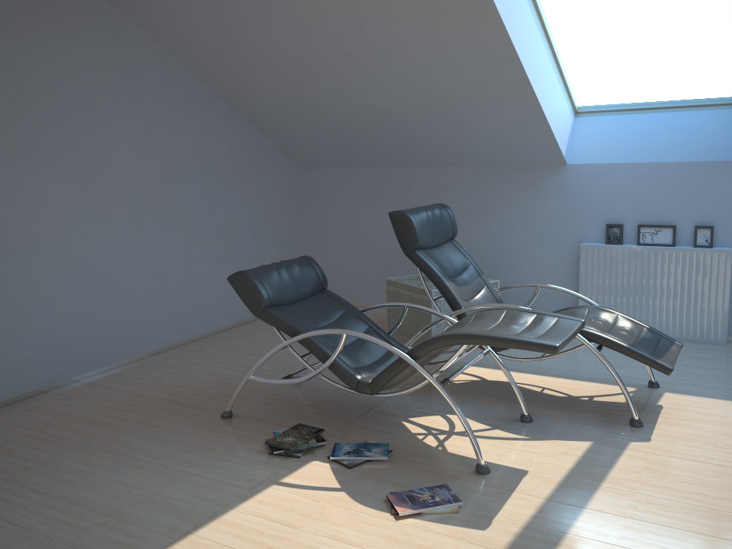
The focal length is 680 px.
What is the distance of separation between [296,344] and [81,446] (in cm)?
234

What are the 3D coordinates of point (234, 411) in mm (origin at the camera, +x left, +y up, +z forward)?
(860, -895, 4443)

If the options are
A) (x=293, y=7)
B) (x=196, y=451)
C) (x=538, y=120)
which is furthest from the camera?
(x=538, y=120)

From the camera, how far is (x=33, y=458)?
3.81 metres

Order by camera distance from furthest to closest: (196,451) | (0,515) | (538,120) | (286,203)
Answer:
(286,203), (538,120), (196,451), (0,515)

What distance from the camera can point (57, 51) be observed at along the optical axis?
4.85m

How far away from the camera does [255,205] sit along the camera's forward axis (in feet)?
22.6

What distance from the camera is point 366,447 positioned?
12.4 ft

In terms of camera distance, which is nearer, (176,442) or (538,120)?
(176,442)

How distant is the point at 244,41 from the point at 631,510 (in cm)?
424

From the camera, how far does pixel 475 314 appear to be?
405cm

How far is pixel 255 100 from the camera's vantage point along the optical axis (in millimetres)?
6219

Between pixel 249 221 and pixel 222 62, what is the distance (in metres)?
1.68

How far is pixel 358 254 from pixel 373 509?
4.43m

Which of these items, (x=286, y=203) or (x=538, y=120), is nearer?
(x=538, y=120)

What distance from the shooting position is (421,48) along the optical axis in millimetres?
4916

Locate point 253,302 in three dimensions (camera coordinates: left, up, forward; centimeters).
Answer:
(68, -17, 411)

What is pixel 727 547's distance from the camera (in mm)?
2783

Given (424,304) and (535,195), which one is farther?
(535,195)

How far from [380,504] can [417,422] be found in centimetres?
101

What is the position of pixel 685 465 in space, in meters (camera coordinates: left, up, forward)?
(-1.64, -0.98, 3.51)

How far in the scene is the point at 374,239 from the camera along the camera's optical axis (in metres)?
7.27

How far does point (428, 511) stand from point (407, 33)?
3.24 metres
